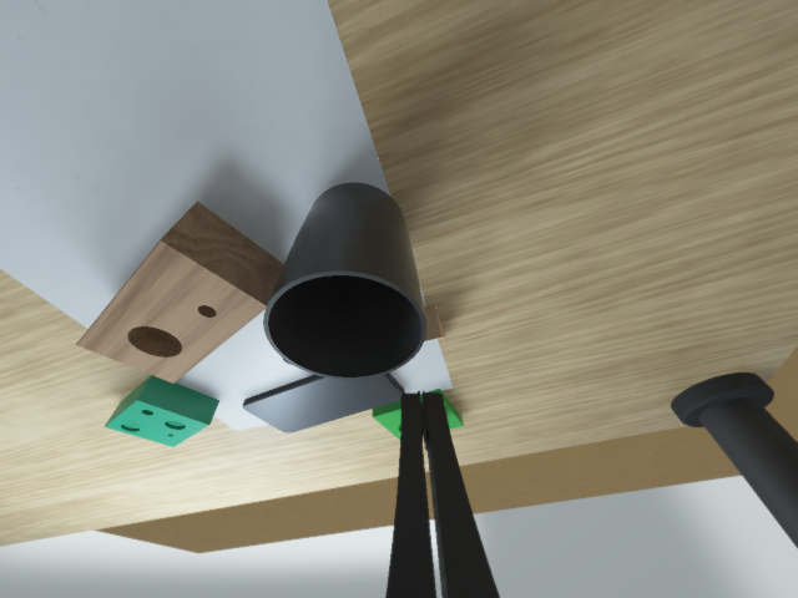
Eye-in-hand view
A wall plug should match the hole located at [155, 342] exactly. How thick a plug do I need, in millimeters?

31

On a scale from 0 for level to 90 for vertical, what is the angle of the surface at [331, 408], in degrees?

0

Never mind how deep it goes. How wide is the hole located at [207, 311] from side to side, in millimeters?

10

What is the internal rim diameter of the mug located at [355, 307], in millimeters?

66

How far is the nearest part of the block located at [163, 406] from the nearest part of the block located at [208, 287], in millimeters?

75

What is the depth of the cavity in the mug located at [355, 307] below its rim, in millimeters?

80

